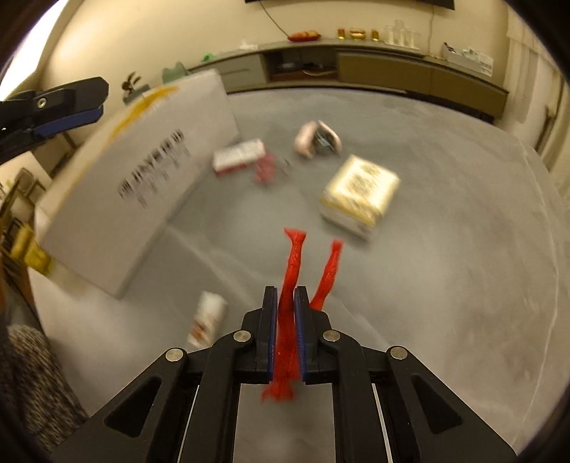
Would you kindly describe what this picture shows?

A dark gripper is over a grey tabletop with a red object between its fingers, several small items scattered around and a large white box on the left.

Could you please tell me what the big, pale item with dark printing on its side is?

It appears to be a white box.

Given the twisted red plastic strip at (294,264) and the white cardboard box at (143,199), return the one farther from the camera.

The white cardboard box

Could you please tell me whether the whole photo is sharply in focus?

No, parts are blurry.

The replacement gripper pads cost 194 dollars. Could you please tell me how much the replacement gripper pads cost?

They cost 194 dollars.

